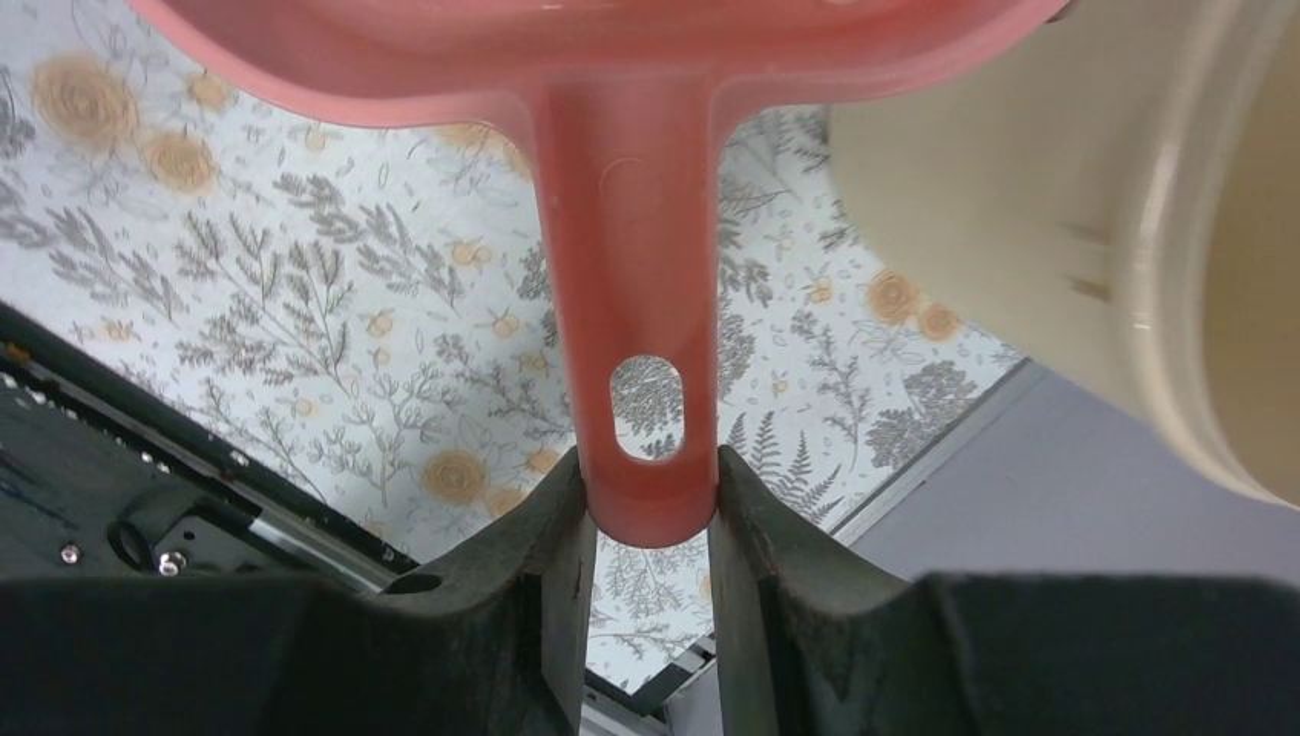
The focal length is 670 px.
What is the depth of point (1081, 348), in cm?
21.3
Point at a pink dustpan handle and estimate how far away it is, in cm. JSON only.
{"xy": [624, 144], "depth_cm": 9.0}
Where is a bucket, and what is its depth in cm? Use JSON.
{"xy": [1072, 184], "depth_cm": 18.7}
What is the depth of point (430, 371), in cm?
38.7
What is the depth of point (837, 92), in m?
0.09
